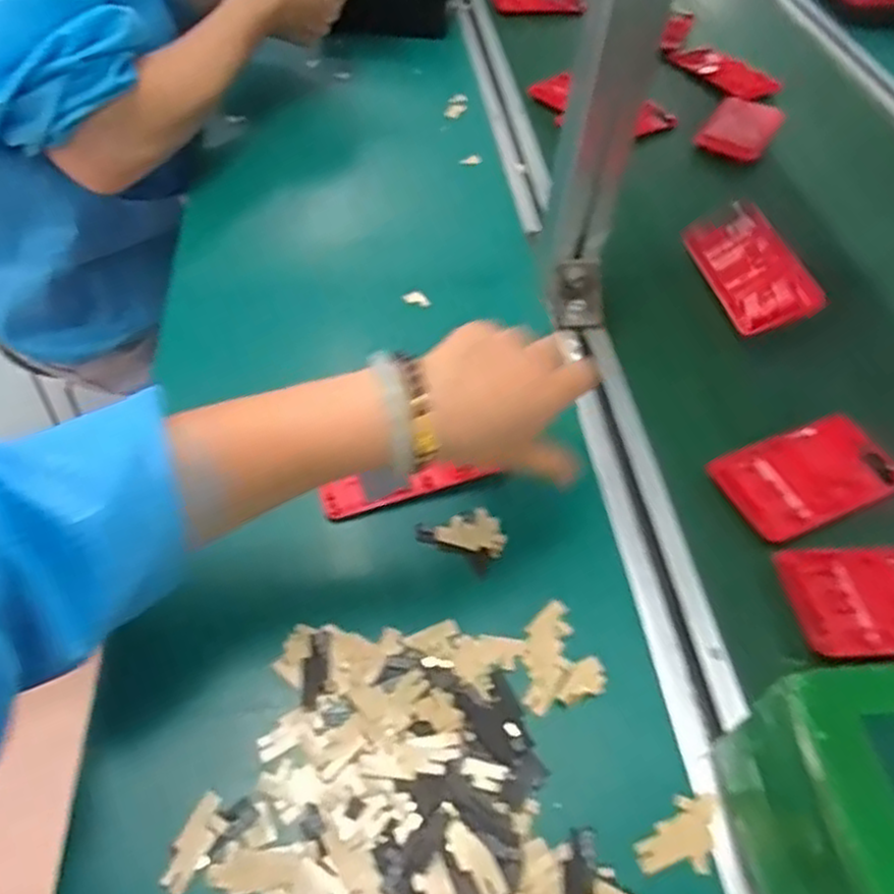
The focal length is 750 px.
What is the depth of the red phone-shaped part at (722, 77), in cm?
84.8
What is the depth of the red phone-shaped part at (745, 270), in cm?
59.3
